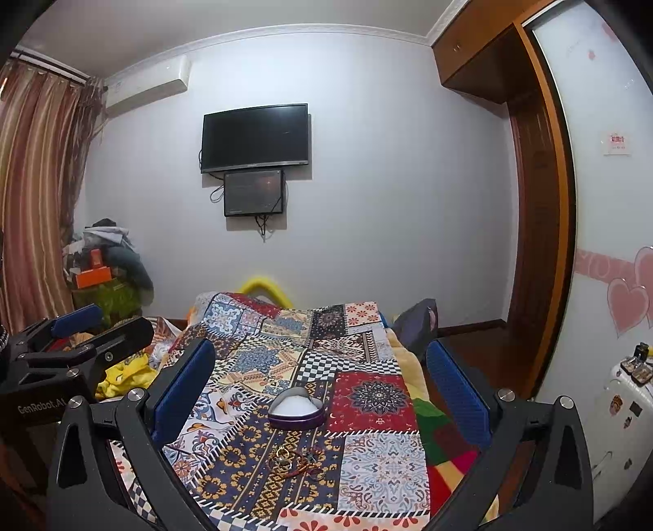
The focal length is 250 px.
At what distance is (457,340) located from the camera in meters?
1.771

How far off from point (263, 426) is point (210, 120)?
1.771 meters

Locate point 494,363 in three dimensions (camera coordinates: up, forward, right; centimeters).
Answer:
(-67.0, 139.6, 126.2)

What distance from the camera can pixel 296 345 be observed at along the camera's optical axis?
0.804 m

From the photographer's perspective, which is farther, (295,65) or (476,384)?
(295,65)

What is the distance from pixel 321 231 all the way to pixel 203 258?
2.797ft

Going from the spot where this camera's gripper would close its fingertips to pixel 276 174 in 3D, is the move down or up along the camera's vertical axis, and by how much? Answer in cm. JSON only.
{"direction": "up", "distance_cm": 63.8}

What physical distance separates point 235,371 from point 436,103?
2066 mm

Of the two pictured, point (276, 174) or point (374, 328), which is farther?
point (276, 174)

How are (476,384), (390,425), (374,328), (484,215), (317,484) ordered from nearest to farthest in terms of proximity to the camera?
(476,384) < (317,484) < (390,425) < (374,328) < (484,215)

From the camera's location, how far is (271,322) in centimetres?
94.2

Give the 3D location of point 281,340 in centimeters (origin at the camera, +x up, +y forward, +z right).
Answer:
(-23.5, 82.0, -12.4)

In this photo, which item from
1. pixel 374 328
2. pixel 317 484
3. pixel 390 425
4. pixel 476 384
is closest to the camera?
pixel 476 384

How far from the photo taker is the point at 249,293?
5.526 feet

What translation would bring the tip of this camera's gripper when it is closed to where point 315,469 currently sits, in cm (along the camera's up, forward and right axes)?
(-25.0, 15.0, -0.5)

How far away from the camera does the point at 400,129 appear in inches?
59.07

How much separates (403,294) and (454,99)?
1.612 m

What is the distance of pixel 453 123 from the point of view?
148.4 cm

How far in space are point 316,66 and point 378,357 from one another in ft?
6.140

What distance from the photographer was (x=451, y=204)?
5.302ft

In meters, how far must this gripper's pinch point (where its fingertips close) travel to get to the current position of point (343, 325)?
0.828

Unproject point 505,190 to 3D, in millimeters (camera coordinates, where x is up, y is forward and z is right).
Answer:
(655, 1590, 1542)

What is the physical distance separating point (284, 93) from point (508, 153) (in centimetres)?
186.6

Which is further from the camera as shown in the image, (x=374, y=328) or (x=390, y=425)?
(x=374, y=328)

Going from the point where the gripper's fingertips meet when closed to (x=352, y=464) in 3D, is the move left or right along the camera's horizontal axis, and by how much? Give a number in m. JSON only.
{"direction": "right", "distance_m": 0.047}

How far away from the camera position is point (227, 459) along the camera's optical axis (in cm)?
28.0

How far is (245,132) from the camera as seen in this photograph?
143.3 cm
